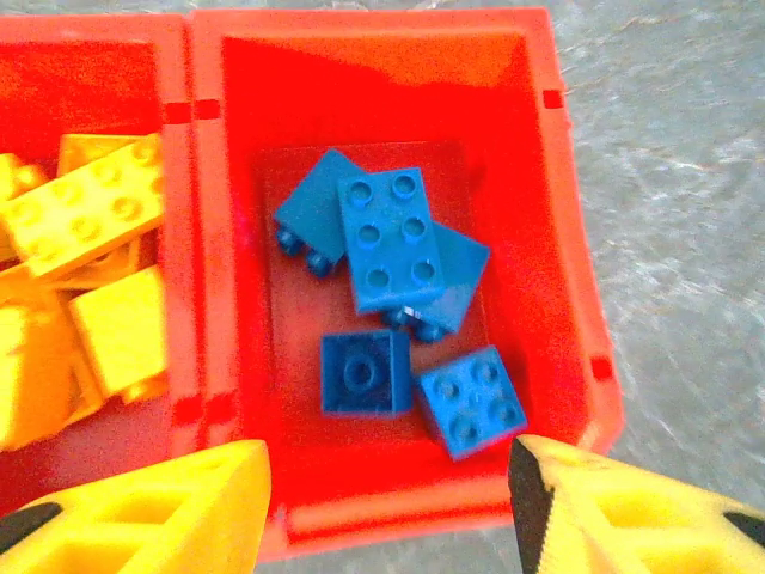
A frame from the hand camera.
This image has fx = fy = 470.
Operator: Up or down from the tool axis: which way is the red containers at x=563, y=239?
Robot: up
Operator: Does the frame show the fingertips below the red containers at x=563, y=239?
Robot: yes
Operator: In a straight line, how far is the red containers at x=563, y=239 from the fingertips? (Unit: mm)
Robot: 94mm
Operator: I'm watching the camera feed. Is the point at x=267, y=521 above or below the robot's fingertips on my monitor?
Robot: below
